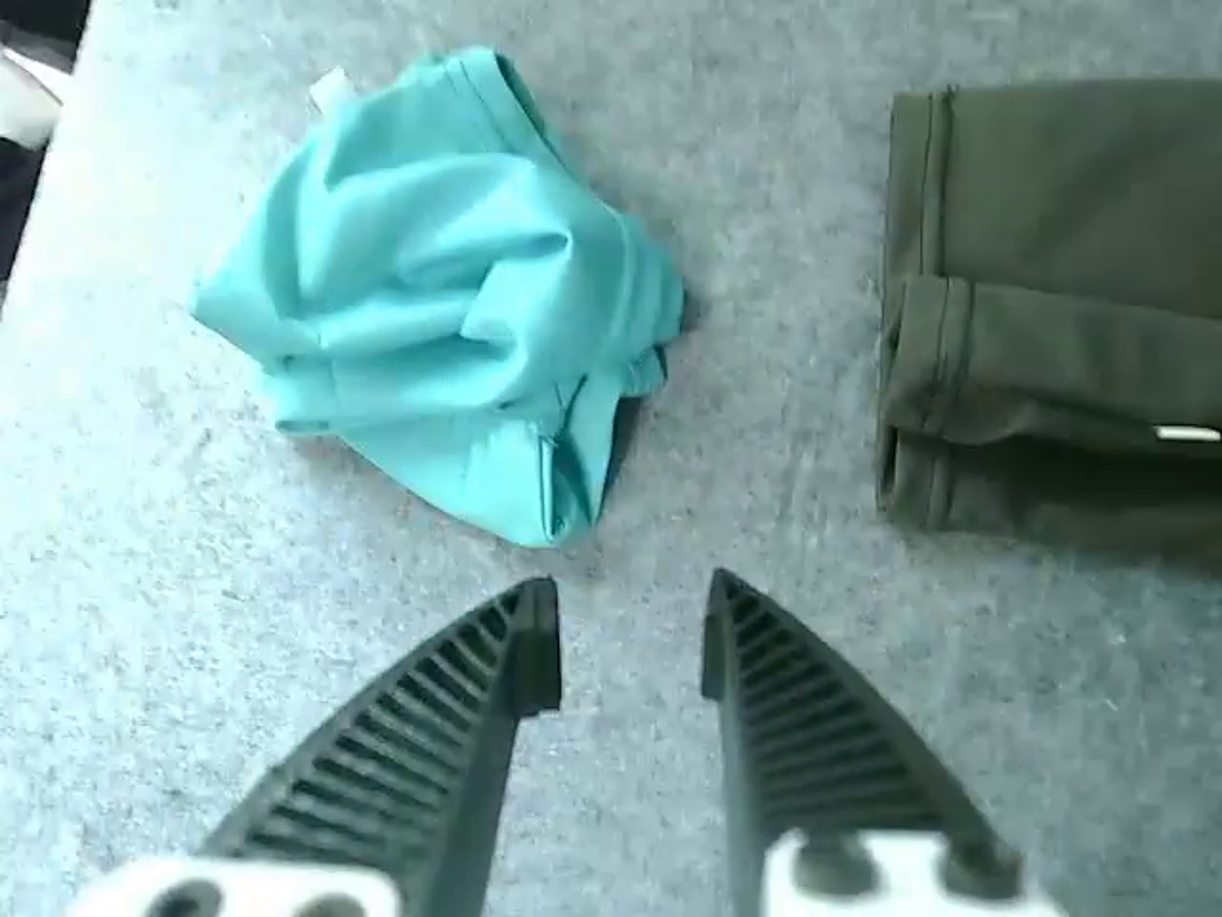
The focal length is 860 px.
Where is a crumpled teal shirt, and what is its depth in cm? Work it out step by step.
Location: (438, 289)
Opposite edges: (283, 169), (622, 400)
Apparent span = √((622 − 283)² + (400 − 169)²) = 410 px
Real span ≈ 13.4 cm
Depth = focal length × real span ÷ apparent span = 860 × 13.4 ÷ 410 = 28.1 cm
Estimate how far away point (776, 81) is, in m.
0.32
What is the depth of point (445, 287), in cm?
29.8
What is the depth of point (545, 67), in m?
0.35
